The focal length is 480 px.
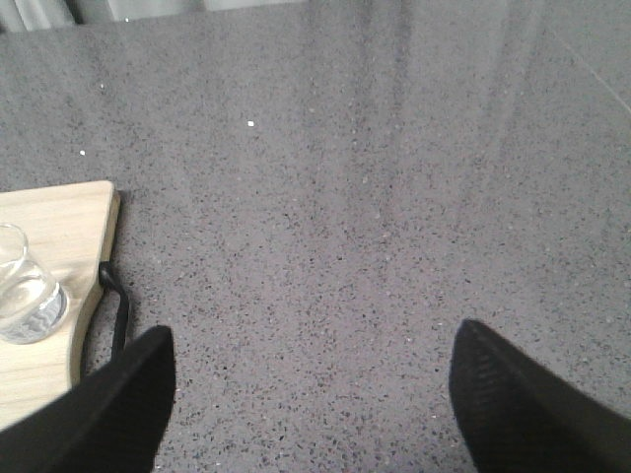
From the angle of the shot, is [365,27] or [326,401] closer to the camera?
[326,401]

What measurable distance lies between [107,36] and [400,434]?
1.814 ft

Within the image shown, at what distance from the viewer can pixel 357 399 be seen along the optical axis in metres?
0.28

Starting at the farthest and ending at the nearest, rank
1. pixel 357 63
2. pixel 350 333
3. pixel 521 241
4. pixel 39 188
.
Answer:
pixel 357 63 → pixel 39 188 → pixel 521 241 → pixel 350 333

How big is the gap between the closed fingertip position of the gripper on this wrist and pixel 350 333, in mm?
198

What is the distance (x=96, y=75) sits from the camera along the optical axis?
0.53m

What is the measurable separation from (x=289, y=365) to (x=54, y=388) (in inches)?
5.25

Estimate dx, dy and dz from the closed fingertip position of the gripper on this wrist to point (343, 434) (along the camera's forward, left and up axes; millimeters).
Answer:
(153, -13, -84)

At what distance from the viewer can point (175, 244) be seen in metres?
0.37

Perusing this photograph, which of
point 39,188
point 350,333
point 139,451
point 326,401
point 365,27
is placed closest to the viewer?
point 139,451

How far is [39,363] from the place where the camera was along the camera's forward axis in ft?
0.94

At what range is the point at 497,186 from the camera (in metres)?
0.39

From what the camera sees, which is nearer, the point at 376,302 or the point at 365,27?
the point at 376,302

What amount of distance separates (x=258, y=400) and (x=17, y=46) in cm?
53.8

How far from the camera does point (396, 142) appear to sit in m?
0.43

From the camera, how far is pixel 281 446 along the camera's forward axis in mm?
267

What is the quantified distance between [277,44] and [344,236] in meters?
0.30

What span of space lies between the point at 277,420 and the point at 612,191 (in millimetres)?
308

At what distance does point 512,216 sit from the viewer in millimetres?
370

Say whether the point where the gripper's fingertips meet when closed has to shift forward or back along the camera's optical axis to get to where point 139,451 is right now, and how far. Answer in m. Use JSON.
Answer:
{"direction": "back", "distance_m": 0.025}

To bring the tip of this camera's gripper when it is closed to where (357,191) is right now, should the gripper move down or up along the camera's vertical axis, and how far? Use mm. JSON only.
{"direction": "up", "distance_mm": 60}

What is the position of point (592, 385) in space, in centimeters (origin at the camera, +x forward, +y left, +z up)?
(28.2, -15.8, -9.2)

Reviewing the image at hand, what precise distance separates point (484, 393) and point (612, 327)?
258 mm

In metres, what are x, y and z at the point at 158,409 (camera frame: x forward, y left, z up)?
(0.100, 0.033, -0.038)

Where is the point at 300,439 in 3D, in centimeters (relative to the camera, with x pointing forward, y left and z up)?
(26.9, 1.1, -11.9)

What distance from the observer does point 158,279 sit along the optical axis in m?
0.35

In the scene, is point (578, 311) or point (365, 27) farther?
point (365, 27)
